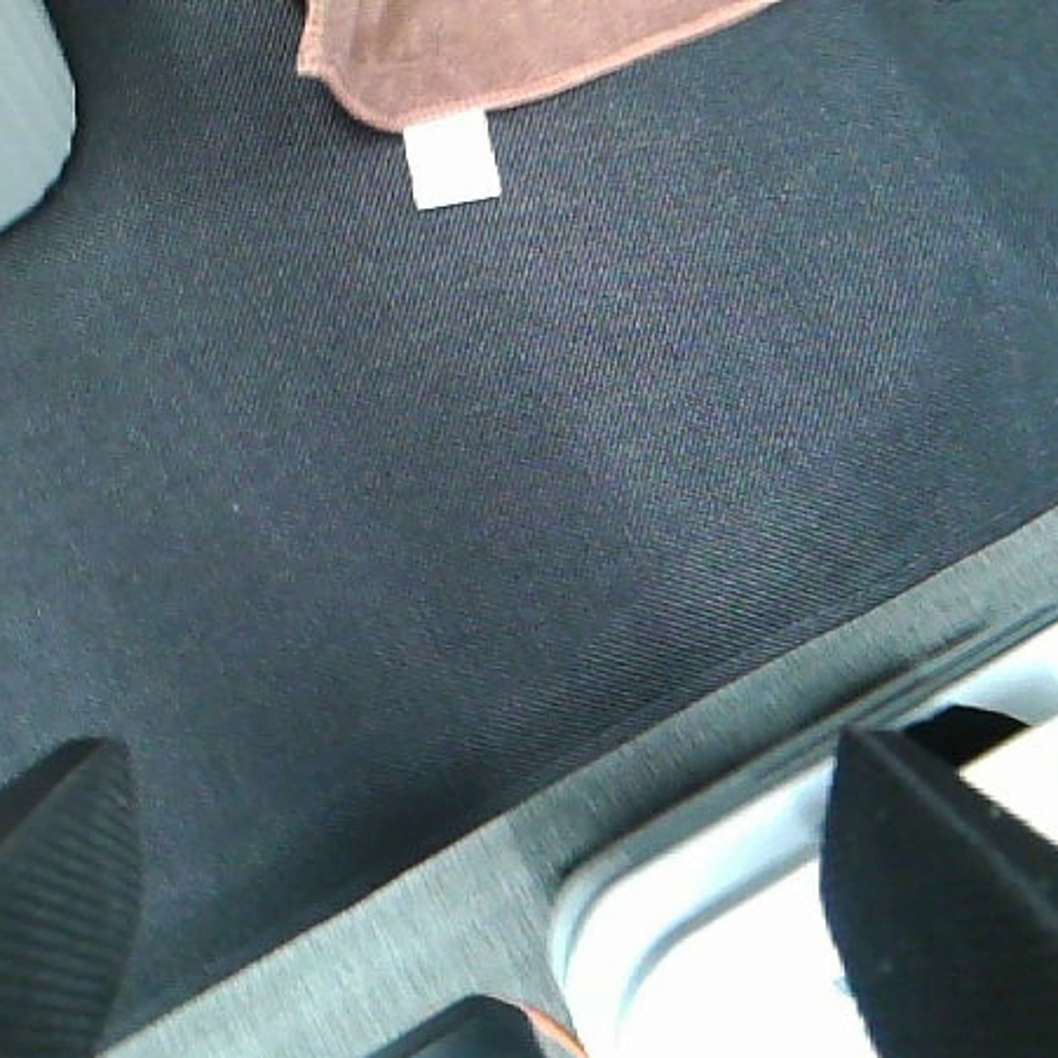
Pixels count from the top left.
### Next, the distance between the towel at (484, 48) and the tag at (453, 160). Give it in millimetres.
approx. 38 mm

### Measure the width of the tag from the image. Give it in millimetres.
approx. 27 mm

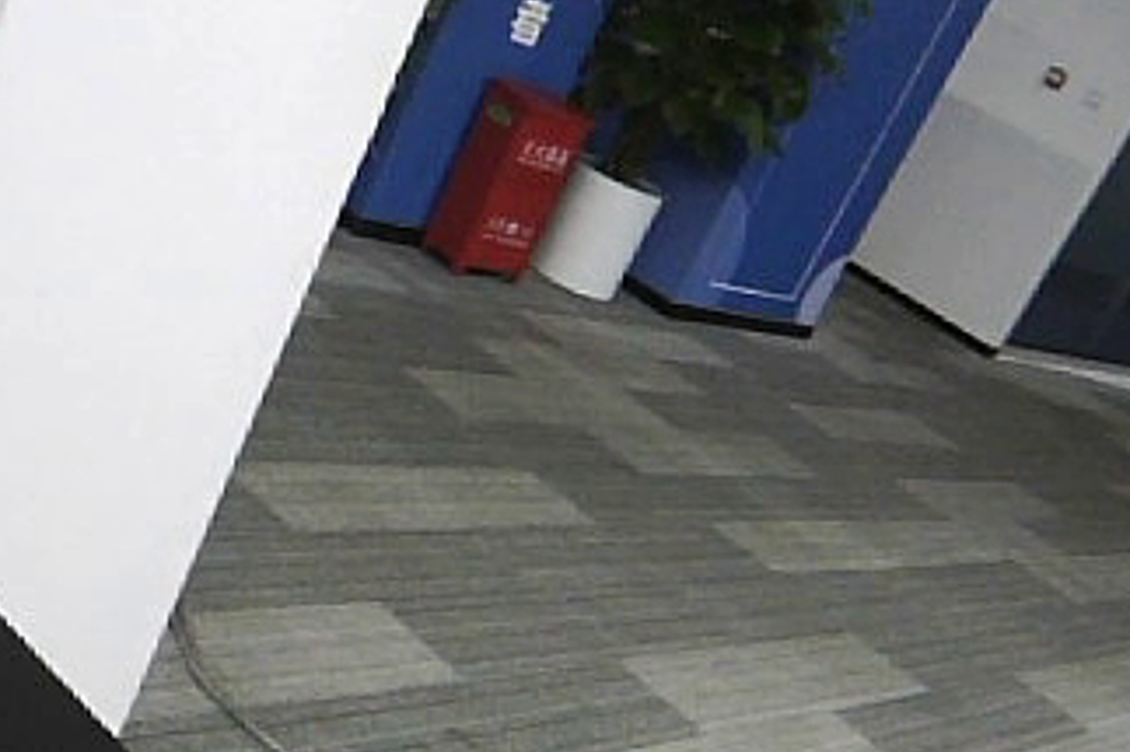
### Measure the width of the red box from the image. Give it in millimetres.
approx. 354 mm

